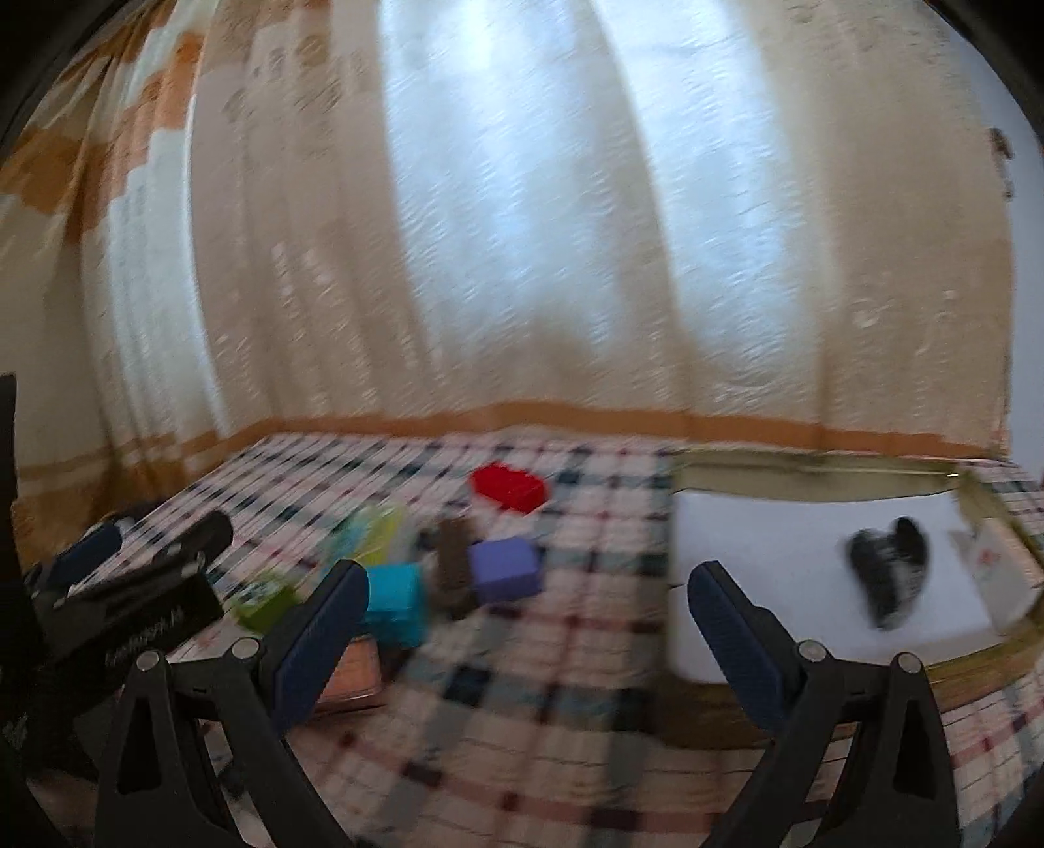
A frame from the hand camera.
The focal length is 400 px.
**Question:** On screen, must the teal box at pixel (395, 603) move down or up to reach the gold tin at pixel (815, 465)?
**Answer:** Up

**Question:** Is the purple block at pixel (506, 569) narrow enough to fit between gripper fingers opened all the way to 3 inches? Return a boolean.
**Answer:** True

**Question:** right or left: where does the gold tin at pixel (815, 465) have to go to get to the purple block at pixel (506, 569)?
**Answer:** Left

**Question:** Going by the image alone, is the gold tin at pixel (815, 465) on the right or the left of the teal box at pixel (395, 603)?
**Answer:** Right

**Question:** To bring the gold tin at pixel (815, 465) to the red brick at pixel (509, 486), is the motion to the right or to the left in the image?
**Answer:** Left

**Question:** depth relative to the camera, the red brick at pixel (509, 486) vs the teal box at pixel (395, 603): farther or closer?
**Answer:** Farther

